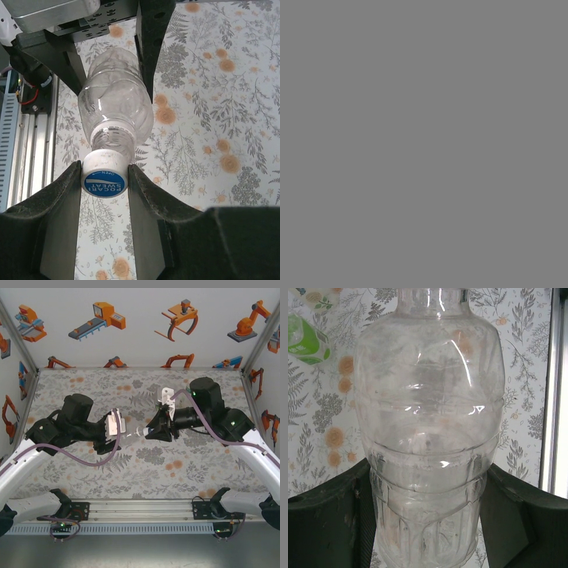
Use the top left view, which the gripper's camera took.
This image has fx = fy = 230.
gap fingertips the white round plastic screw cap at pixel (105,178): 1.5 centimetres
